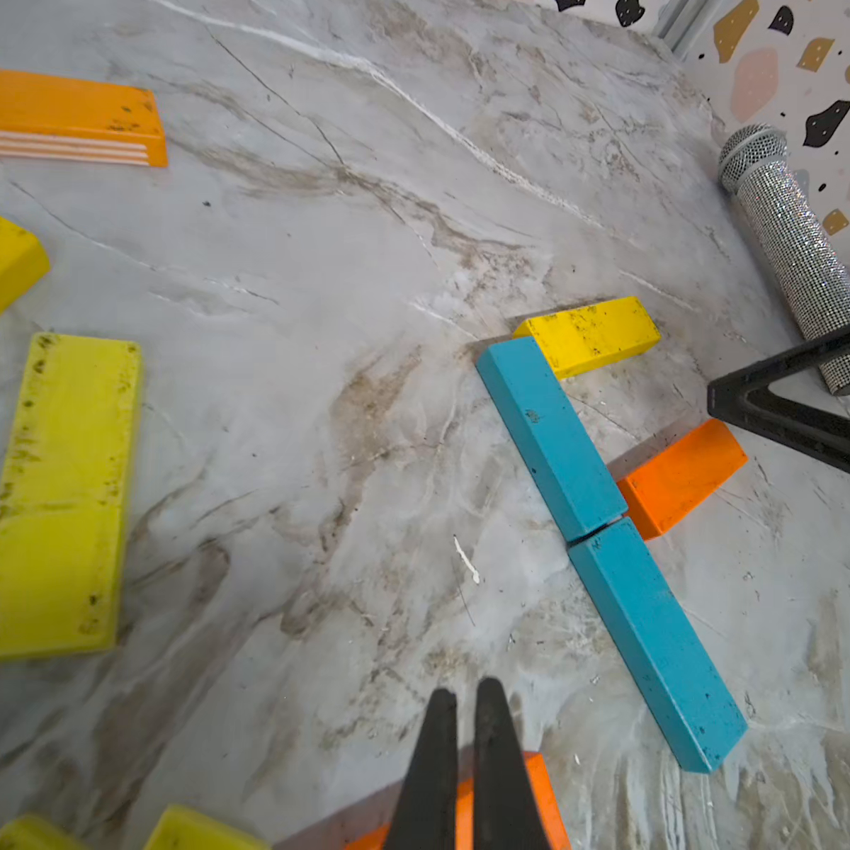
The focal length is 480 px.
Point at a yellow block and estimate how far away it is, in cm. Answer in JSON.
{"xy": [48, 588], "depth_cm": 12.3}
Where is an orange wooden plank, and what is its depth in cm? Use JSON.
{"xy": [666, 488], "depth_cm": 22.5}
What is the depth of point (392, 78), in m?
0.295
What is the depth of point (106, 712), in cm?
12.8
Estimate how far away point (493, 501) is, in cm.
20.2
